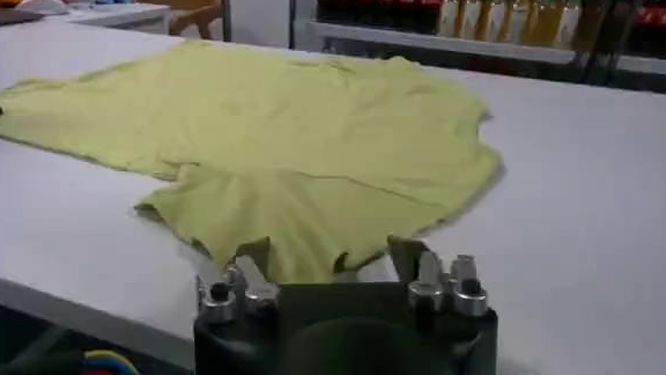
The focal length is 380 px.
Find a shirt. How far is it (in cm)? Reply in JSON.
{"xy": [260, 134], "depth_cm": 38.0}
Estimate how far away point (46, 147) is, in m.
0.334
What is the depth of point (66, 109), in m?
0.410
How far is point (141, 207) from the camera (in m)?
0.263
